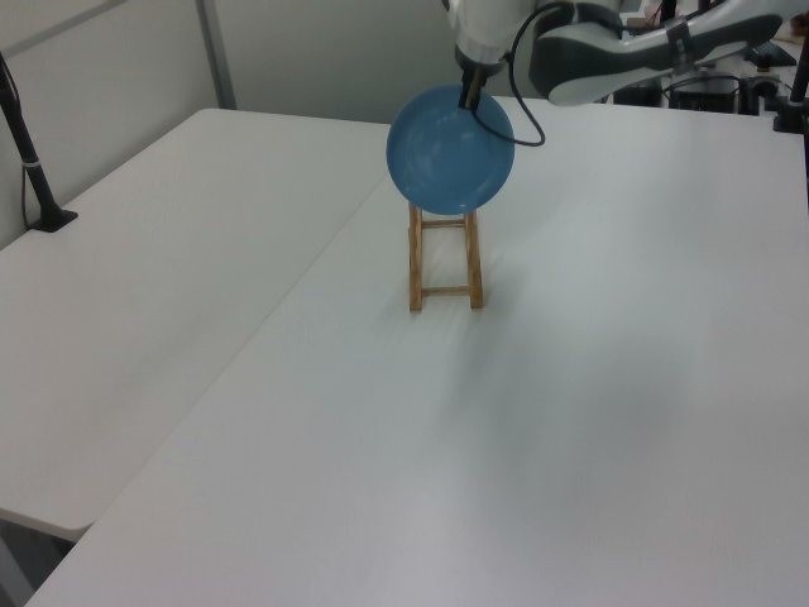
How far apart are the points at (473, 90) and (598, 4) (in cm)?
25.2
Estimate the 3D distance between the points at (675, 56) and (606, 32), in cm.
7.9
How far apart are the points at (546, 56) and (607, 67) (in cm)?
6.8
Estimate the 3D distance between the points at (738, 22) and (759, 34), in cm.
2.9
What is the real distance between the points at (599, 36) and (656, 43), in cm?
6.0
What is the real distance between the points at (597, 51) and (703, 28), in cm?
10.8
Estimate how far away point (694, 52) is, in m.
0.814
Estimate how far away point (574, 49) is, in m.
0.835
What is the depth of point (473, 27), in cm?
91.7
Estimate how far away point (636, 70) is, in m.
0.836
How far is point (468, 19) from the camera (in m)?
0.915
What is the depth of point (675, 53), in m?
0.814
